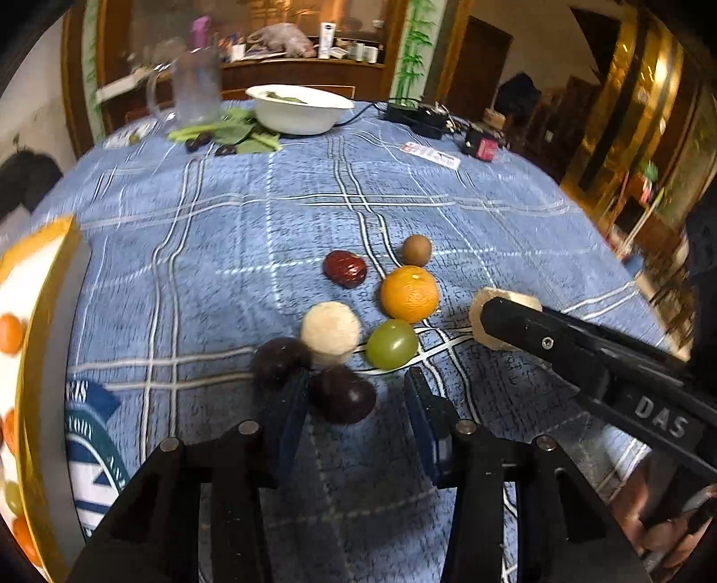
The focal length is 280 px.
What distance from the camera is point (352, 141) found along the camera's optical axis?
324mm

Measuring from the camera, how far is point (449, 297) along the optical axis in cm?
17.4

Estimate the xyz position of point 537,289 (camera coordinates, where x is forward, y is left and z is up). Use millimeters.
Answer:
(197, -152, 10)

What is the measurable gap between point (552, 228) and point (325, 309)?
0.308 meters

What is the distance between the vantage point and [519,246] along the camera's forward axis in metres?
0.231

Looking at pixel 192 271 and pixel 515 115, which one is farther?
pixel 515 115

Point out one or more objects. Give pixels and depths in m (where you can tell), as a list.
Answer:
- white bowl (299,107): 0.262 m
- green grape (392,344): 0.129 m
- clear jug (196,88)
- yellow-rimmed white tray (32,358)
- brown kiwi (415,250): 0.178 m
- red date (345,267): 0.160 m

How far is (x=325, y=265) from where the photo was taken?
168mm

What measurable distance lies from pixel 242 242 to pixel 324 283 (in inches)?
2.70

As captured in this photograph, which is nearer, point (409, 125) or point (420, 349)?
point (420, 349)

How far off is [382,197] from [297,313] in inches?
5.84

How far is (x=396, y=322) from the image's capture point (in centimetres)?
13.5

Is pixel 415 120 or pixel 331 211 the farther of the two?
pixel 415 120

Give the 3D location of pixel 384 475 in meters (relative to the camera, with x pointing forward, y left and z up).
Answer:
(0.103, -0.012, -0.075)

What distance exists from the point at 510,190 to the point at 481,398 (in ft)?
1.022

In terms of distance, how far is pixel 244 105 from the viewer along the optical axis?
1.262ft

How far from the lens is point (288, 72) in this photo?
713 millimetres

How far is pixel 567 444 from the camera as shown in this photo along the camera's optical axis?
11.3 cm
